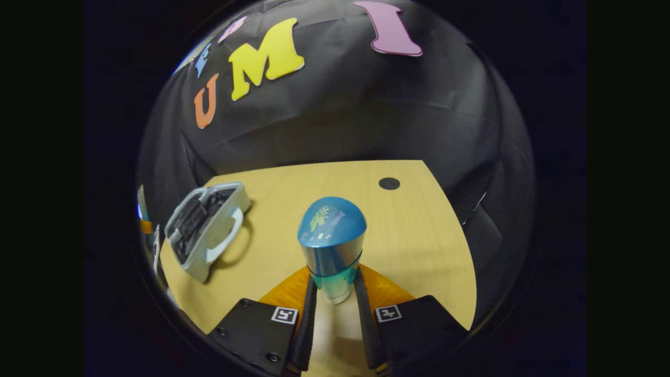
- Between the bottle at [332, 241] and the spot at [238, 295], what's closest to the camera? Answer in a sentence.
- Pretty sure it's the bottle at [332, 241].
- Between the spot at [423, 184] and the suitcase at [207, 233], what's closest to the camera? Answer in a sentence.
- Pretty sure it's the suitcase at [207, 233].
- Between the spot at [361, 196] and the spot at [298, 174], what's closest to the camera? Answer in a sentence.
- Pretty sure it's the spot at [361, 196].
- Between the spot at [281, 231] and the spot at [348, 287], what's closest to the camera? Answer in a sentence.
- Pretty sure it's the spot at [348, 287].
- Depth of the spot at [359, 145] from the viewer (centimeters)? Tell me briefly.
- 56.9 centimeters, roughly.
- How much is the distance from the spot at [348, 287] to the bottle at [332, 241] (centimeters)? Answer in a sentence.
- My estimate is 7.7 centimeters.
